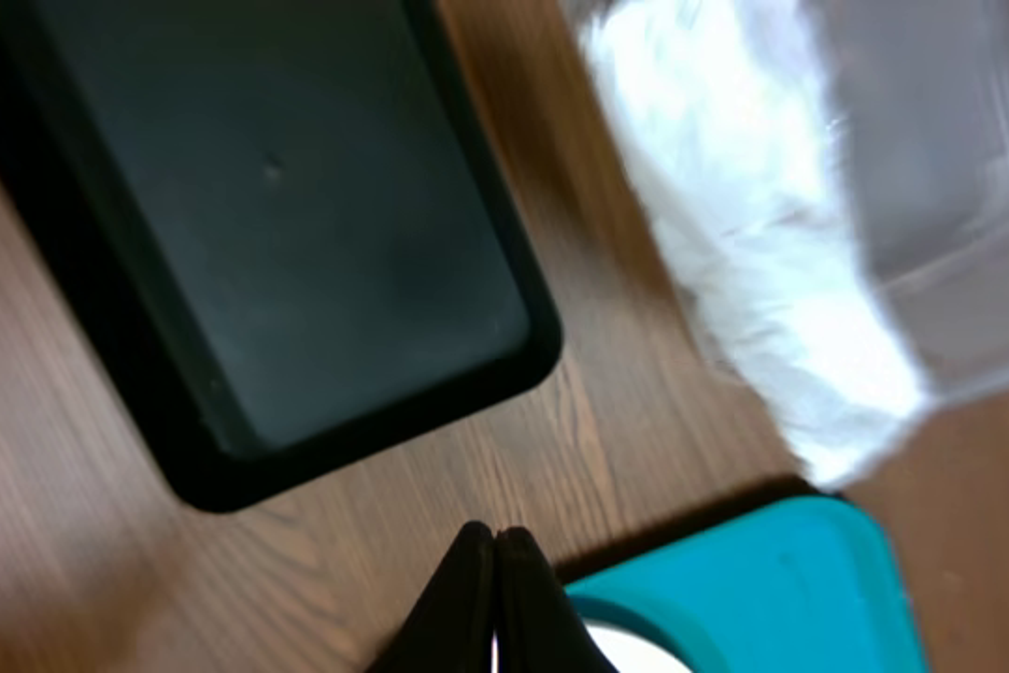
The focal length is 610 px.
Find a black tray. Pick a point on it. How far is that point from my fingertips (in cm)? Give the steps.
Where the fingertips would meet: pixel (492, 553), depth ≈ 9.5 cm
Black tray: pixel (236, 143), depth ≈ 27.4 cm
Ahead = object depth - fingertip depth = 27.4 - 9.5 = 17.9 cm
Right of the fingertips ≈ -11.8 cm
Down from the fingertips ≈ -12.2 cm
Straight-line distance = √(ahead² + right² + down²) = √(17.9² + (-11.8)² + (-12.2)²) = 24.7 cm
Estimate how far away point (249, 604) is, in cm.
31.6
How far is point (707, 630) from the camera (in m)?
0.33
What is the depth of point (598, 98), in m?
0.28
